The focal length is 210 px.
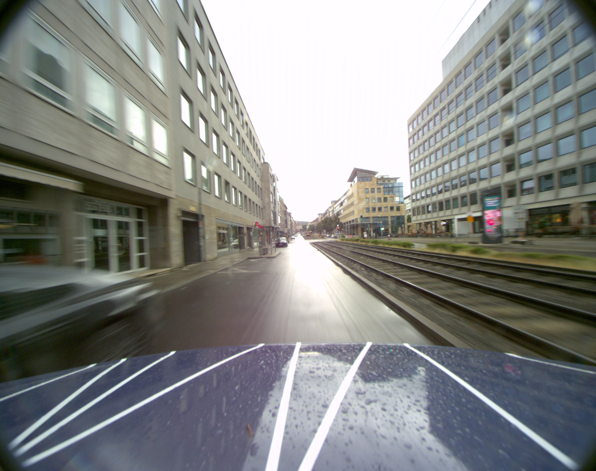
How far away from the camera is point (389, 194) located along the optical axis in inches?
2830

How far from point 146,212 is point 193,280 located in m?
4.21

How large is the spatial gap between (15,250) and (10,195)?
186cm

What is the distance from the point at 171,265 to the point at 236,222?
10.6 metres

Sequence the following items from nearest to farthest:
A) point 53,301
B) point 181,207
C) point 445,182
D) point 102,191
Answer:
point 53,301 < point 102,191 < point 181,207 < point 445,182

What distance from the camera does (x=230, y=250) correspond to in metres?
18.2

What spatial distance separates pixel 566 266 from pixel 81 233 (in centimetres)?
1593

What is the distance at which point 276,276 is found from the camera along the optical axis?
880 centimetres

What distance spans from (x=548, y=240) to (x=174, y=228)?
28.8 meters

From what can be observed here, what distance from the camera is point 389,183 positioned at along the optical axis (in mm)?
72040

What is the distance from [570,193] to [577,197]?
2.30 ft

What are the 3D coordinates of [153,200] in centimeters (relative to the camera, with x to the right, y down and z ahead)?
(-656, -168, 943)

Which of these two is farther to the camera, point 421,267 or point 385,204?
point 385,204

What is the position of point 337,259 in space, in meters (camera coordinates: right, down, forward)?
(2.53, 1.40, 13.77)

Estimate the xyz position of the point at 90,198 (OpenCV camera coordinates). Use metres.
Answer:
(-6.92, -1.31, 6.94)

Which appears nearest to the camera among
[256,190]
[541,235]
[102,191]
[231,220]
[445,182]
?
[102,191]

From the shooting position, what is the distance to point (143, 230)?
31.1 ft

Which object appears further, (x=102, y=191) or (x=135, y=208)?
(x=135, y=208)

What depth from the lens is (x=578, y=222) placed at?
56.9 feet

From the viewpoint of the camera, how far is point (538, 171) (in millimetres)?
23539

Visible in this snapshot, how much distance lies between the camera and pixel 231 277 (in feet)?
28.8

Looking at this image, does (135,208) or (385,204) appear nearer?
(135,208)

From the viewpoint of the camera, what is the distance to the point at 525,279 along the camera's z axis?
6740 millimetres
